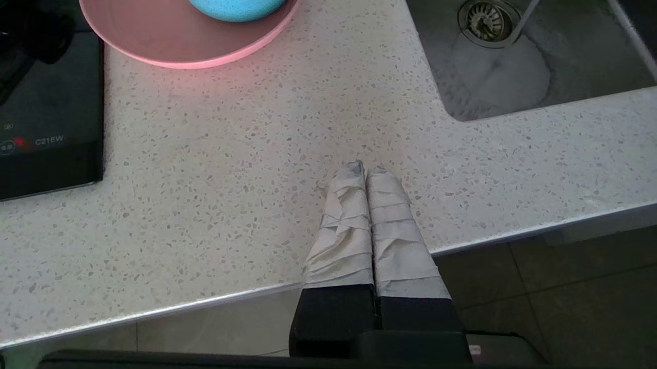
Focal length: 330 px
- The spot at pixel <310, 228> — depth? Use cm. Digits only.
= 26.0
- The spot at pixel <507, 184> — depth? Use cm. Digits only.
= 27.1
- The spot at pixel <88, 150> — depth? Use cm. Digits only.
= 27.3
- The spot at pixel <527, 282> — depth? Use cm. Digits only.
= 105.4
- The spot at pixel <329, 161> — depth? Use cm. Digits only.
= 27.7
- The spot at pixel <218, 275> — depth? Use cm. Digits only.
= 25.1
